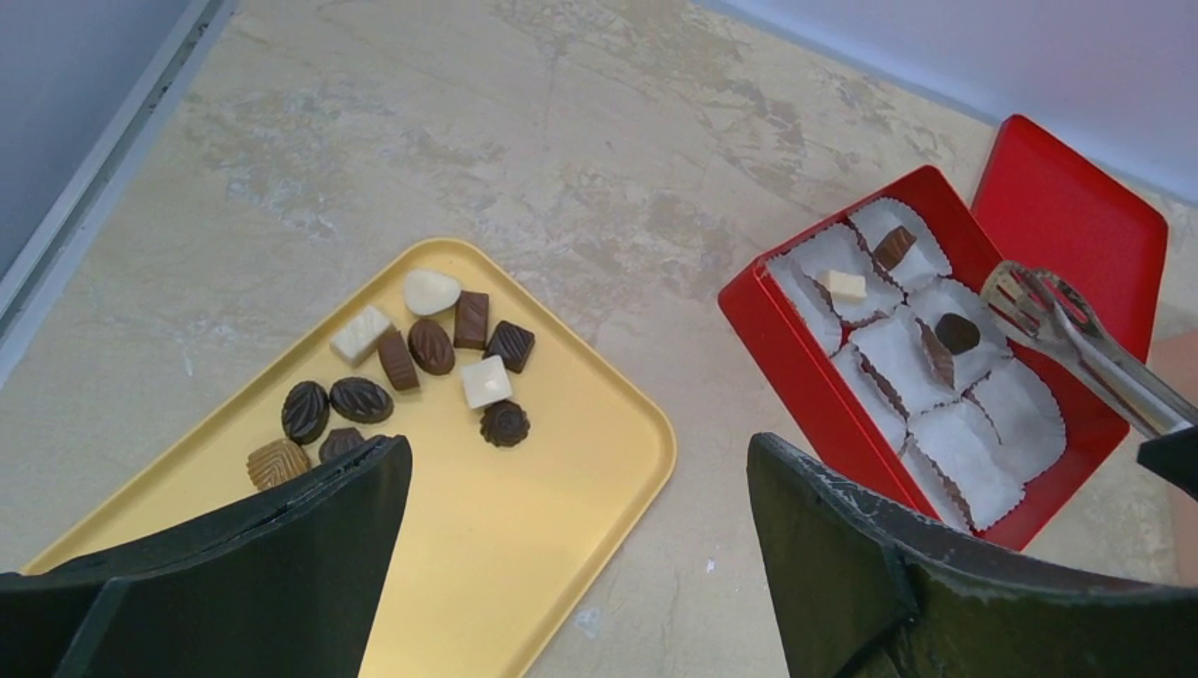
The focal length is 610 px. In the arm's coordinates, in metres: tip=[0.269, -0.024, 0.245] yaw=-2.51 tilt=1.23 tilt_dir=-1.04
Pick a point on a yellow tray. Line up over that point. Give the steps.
Yellow tray: pixel (526, 512)
Going straight down, the gripper lands at: (490, 530)
Gap right in the picture ≈ 0.020 m
Gap up in the picture ≈ 0.011 m
Picture right, in the arm's axes = (cos(yaw), sin(yaw)) = (cos(-2.51), sin(-2.51)) = (-0.807, -0.590)
Picture up, in the arm's axes = (-sin(yaw), cos(yaw)) = (0.590, -0.807)
Move = gap right × picture right + gap up × picture up = 0.020 × (-0.807, -0.590) + 0.011 × (0.590, -0.807) = (-0.010, -0.021) m
New position = tip + move = (0.269, -0.024) + (-0.010, -0.021) = (0.259, -0.045) m
Length of the move = √((-0.010)² + (-0.021)²) = 0.023 m
Lined up before moving (within 0.02 m)? 0.023 ≥ 0.02, so no
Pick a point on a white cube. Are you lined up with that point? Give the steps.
White cube: pixel (485, 375)
Going straight down, the gripper lands at: (490, 530)
Gap right in the picture ≈ -0.011 m
Gap up in the picture ≈ 0.088 m
Picture right, in the arm's axes = (cos(yaw), sin(yaw)) = (cos(-2.51), sin(-2.51)) = (-0.807, -0.590)
Picture up, in the arm's axes = (-sin(yaw), cos(yaw)) = (0.590, -0.807)
Move = gap right × picture right + gap up × picture up = -0.011 × (-0.807, -0.590) + 0.088 × (0.590, -0.807) = (0.061, -0.065) m
New position = tip + move = (0.269, -0.024) + (0.061, -0.065) = (0.330, -0.089) m
Length of the move = √(0.061² + (-0.065)²) = 0.089 m
Lined up (within 0.02 m)? 0.089 ≥ 0.02, so no
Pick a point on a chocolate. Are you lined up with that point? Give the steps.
Chocolate: pixel (359, 399)
Going straight down, the gripper lands at: (490, 530)
Gap right in the picture ≈ -0.080 m
Gap up in the picture ≈ 0.068 m
Picture right, in the arm's axes = (cos(yaw), sin(yaw)) = (cos(-2.51), sin(-2.51)) = (-0.807, -0.590)
Picture up, in the arm's axes = (-sin(yaw), cos(yaw)) = (0.590, -0.807)
Move = gap right × picture right + gap up × picture up = -0.080 × (-0.807, -0.590) + 0.068 × (0.590, -0.807) = (0.105, -0.008) m
New position = tip + move = (0.269, -0.024) + (0.105, -0.008) = (0.374, -0.032) m
Length of the move = √(0.105² + (-0.008)²) = 0.105 m
Lined up (within 0.02 m)? 0.105 ≥ 0.02, so no
